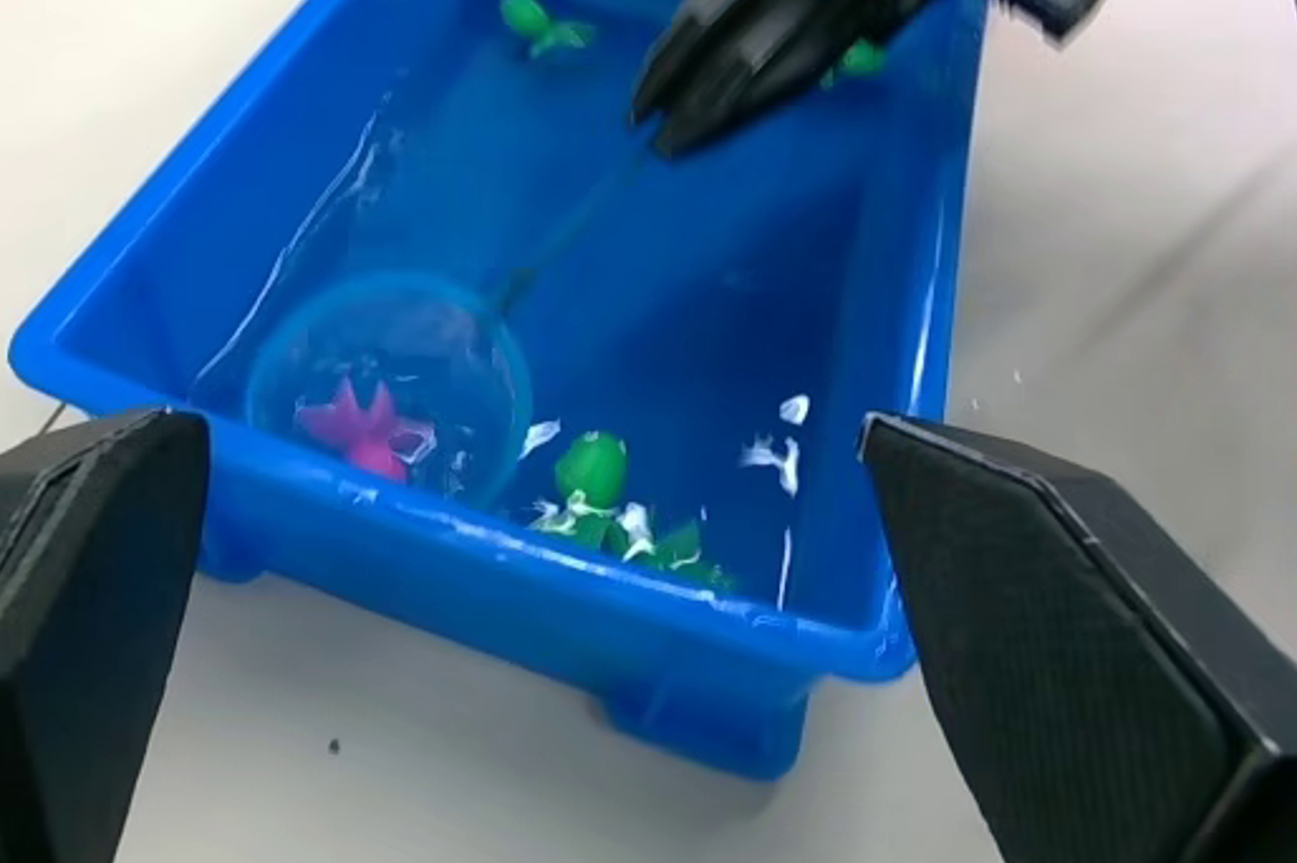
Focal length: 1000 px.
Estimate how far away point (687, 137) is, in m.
0.254
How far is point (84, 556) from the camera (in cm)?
6.7
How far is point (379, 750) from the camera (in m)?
0.237
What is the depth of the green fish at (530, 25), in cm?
39.5
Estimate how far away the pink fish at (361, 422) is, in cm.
27.7
